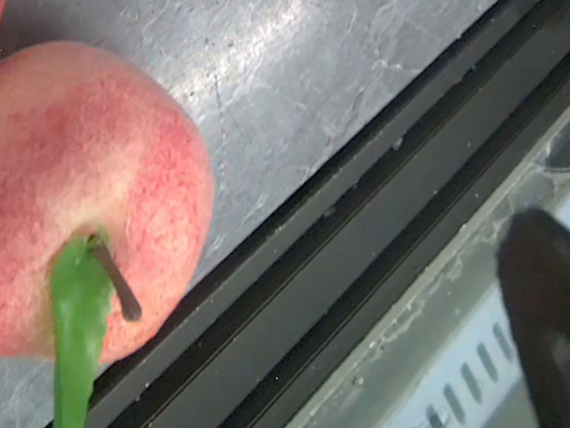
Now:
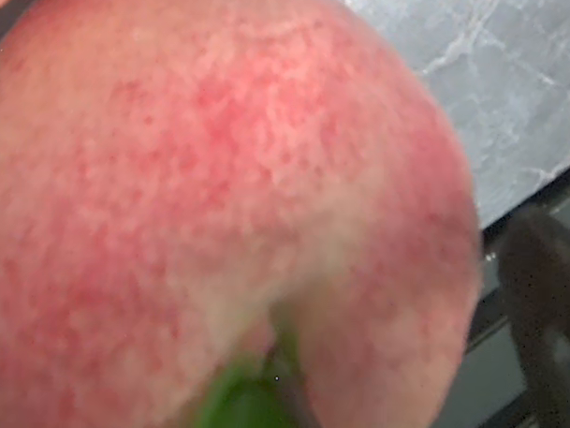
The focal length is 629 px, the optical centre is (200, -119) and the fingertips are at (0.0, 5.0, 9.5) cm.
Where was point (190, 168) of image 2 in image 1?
[44, 147]
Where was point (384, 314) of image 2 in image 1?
[149, 214]
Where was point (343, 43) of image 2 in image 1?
[123, 84]
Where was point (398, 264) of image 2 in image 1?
[154, 188]
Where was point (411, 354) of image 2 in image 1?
[166, 234]
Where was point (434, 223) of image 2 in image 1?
[174, 167]
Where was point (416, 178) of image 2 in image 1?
[162, 145]
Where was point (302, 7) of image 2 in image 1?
[102, 68]
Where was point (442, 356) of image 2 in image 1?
[184, 236]
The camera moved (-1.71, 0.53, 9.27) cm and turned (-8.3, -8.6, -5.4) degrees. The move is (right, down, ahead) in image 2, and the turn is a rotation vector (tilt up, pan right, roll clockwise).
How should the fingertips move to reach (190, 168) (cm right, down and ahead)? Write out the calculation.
Same point in image 1: (44, 147)
Lens distortion: small, but non-square pixels can throw off triangulation
Estimated depth: about 6.7 cm
Right of the camera: about -0.1 cm
Down from the camera: about 2.8 cm
From the fingertips = (right, down, depth) - fingertips = (-0.1, 2.8, 6.7) - (0.0, 5.0, 9.5) = (-0.1, -2.2, -2.8) cm
Would the fingertips close on that exact spot? no
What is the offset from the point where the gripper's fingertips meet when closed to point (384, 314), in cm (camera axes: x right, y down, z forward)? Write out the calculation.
Same point in image 1: (149, 214)
Lens distortion: small
With the camera's turn undone = (149, 214) rotated by (8.3, 8.6, 5.4) degrees = (219, 102)
Shift in y = 102 - 314 = -212 px
Pixels from centre = 102 - (-119) = 221 px
Depth = (focal length * move down - pixels from centre * move ahead) / shift = (629 * 0.53 - 221 * 9.27) / (-212) = (333.37 - 2048.67) / (-212) = -1715.3 / (-212) = 8.1 cm
Right of the camera: about 2.4 cm
Down from the camera: about 5.2 cm
From the fingertips = (right, down, depth) - fingertips = (2.4, 5.2, 8.1) - (0.0, 5.0, 9.5) = (2.4, 0.2, -1.4) cm
Would the fingertips close on that exact spot? maybe
